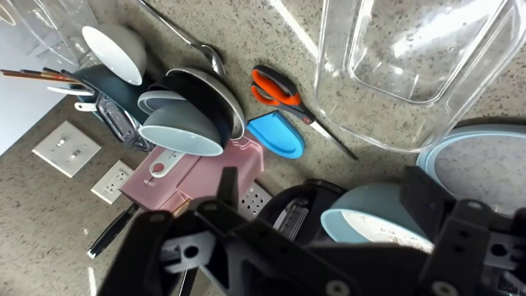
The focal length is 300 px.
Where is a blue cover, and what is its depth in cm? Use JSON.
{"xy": [271, 128], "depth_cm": 52.6}
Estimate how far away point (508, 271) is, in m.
0.114
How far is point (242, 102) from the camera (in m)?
0.527
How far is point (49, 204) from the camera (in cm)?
77.7
